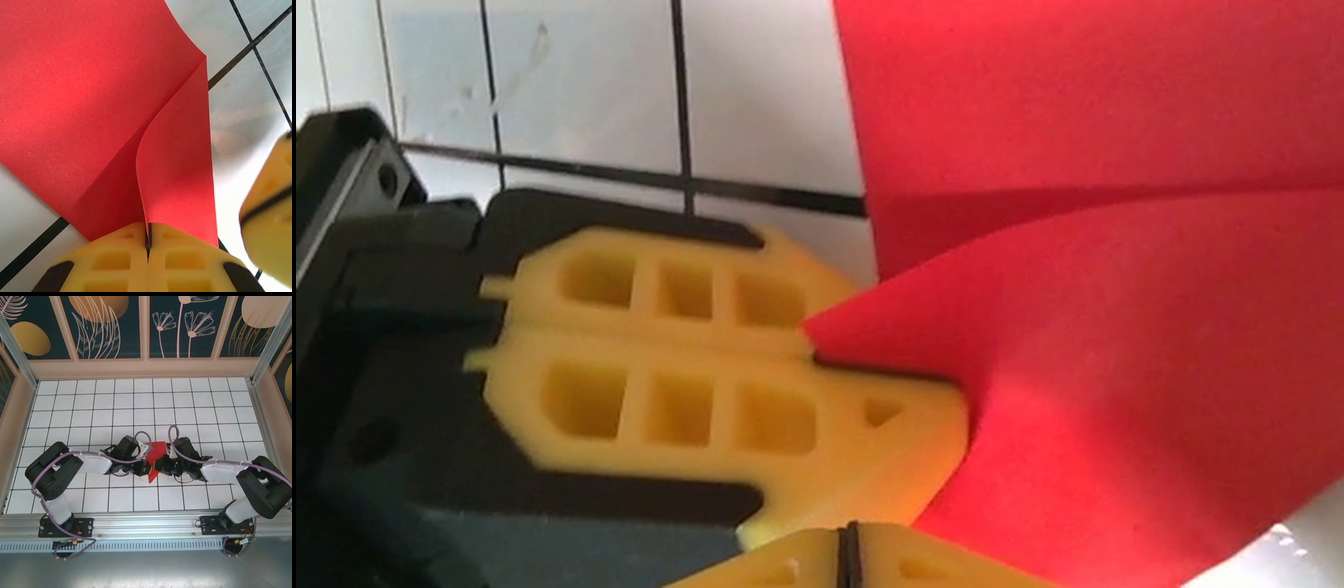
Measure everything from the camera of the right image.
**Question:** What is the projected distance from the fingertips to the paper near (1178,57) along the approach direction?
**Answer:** 2.6 cm

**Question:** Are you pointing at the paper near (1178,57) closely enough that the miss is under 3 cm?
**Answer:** no

